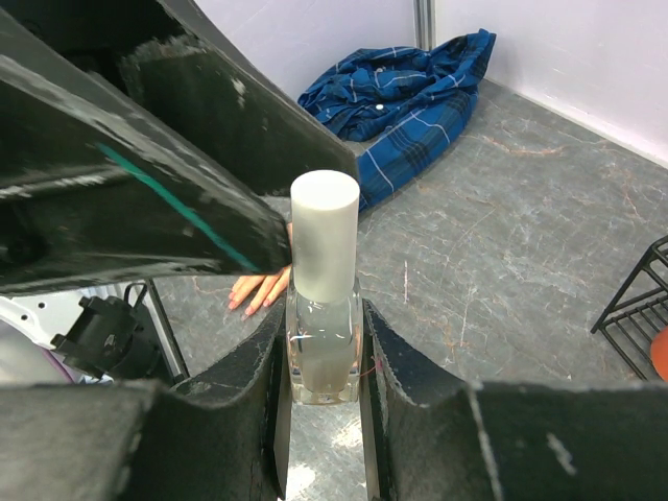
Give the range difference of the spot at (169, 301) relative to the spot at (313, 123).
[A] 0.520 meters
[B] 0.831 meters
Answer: [A]
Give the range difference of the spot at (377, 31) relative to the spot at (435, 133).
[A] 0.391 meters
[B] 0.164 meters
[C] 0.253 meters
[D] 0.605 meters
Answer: [B]
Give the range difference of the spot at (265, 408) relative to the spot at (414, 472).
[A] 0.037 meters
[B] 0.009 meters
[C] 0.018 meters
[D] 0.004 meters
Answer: [A]
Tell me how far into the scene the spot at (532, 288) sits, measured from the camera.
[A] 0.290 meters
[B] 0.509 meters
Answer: [B]
